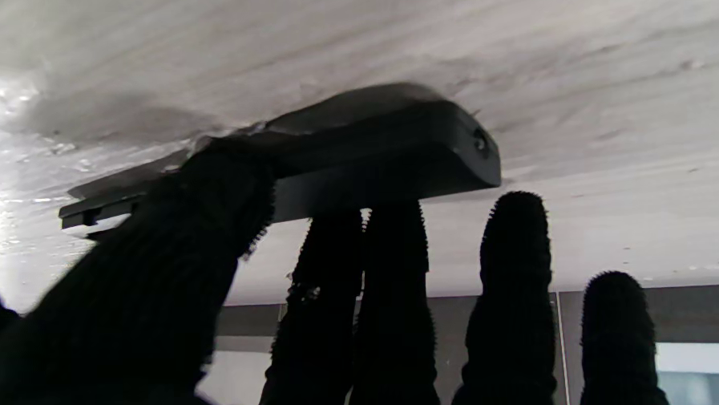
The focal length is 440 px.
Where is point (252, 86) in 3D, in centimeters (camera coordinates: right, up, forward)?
(-2.1, 2.3, 8.9)

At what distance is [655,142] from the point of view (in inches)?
4.25

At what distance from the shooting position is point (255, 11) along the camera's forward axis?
0.229 feet

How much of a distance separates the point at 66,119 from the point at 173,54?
42mm

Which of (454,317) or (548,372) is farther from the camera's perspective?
(454,317)

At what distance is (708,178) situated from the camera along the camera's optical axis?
129 mm

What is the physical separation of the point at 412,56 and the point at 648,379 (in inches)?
4.01

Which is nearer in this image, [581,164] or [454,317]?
[581,164]

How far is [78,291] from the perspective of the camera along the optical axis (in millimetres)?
64

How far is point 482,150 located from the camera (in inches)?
3.74

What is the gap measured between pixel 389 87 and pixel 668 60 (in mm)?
51

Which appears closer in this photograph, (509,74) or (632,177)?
(509,74)

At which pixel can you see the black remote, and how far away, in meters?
[380,150], 0.089 meters

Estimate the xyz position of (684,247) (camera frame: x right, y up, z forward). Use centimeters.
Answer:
(16.5, -2.3, 21.5)

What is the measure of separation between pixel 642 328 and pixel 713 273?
0.24 metres

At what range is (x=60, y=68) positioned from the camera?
0.278ft

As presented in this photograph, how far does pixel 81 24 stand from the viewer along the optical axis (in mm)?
73

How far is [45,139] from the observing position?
11.3cm
